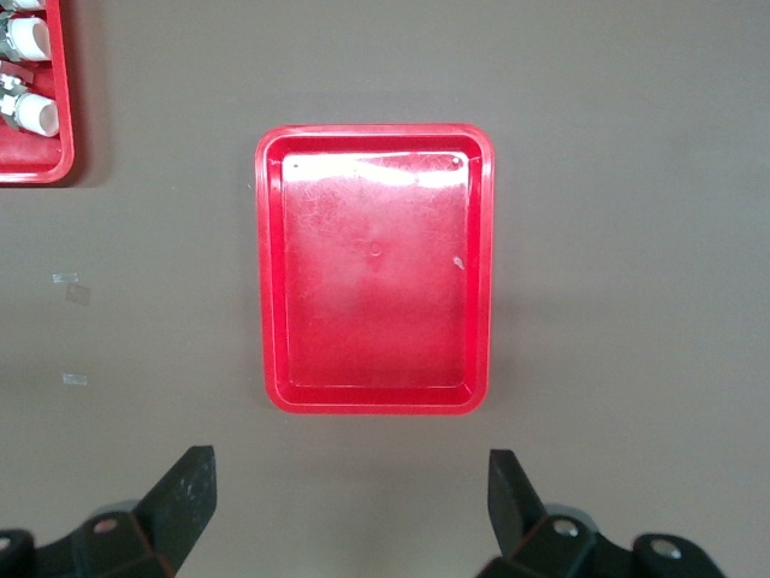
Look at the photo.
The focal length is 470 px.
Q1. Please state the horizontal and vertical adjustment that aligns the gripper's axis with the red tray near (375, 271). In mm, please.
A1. 0 right, 37 up

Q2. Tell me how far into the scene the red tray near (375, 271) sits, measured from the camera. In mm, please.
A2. 557

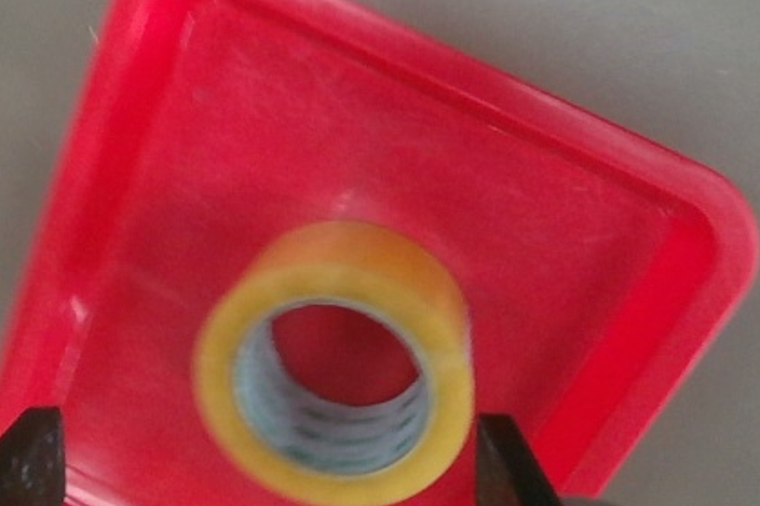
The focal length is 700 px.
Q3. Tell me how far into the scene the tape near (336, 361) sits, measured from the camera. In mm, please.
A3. 331

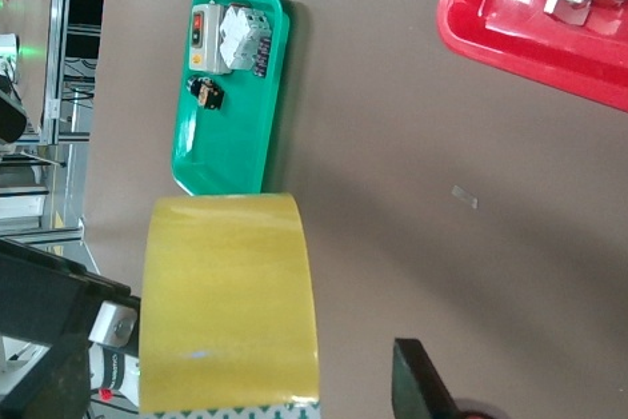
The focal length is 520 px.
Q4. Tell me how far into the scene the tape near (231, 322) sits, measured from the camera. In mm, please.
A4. 159

